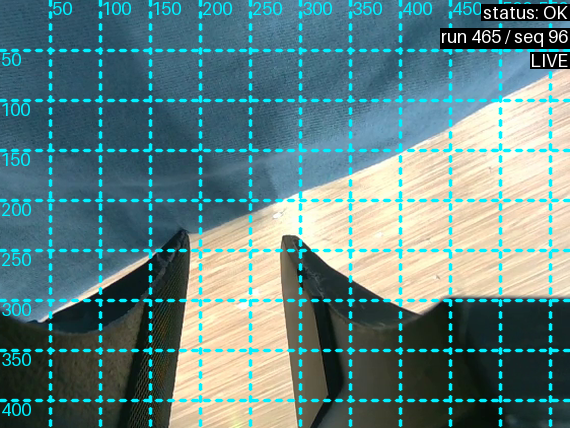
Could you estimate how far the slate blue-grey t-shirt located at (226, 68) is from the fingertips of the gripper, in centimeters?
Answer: 6.5 cm
